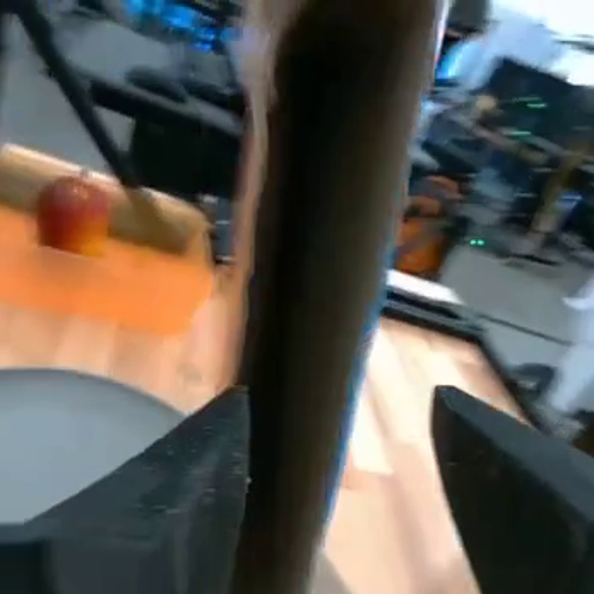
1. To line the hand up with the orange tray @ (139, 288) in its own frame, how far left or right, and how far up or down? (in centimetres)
To center the orange tray @ (139, 288) on the tool axis, the gripper moves 15.6 cm to the left and 10.7 cm down.
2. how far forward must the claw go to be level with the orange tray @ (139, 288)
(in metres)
0.402 m forward.
